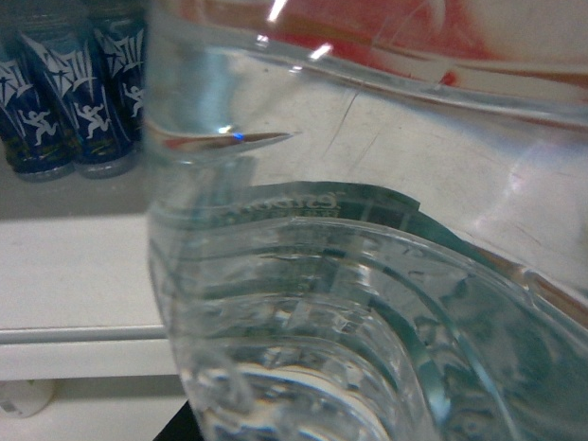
Input: Range to the spot at pixel (82, 274)?
(A) 15.3 cm (B) 30.8 cm
Output: B
Input: Less than 70 cm between the lens and the spot at pixel (78, 14)?
(A) Yes (B) No
Output: A
Input: i need the depth for the spot at pixel (119, 8)
(A) 24.7 cm (B) 38.1 cm (C) 16.1 cm (D) 10.4 cm
Output: B
Input: In this picture, how far from the camera is the spot at pixel (3, 360)?
(A) 55.3 cm (B) 26.6 cm (C) 240.2 cm (D) 115.3 cm
Output: B
